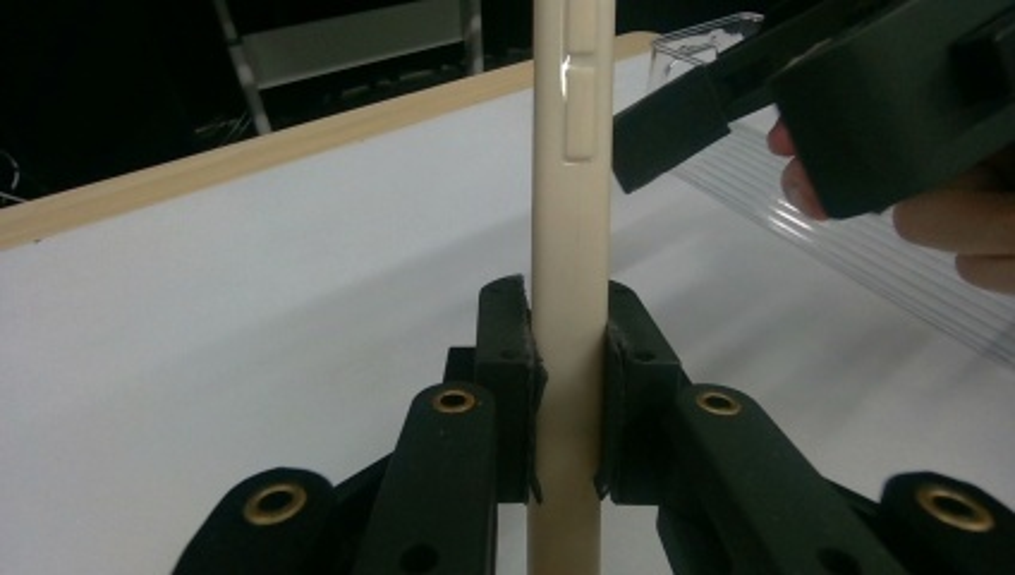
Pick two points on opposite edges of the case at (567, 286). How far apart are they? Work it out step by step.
True size ≈ 1.2 cm
Edges: (532, 286), (606, 288)
Size in the image = √((606 - 532)² + (288 - 286)²) = 74 px
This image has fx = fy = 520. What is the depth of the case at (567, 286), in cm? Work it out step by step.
Distance = focal length × true size / size in the image = 520 × 1.2 / 74 = 8.4 cm
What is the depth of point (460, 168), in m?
0.353
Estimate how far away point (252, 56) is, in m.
1.367
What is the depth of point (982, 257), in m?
0.148
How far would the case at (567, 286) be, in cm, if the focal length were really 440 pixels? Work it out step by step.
Distance = focal length × true size / size in the image = 440 × 1.2 / 74 = 7.1 cm
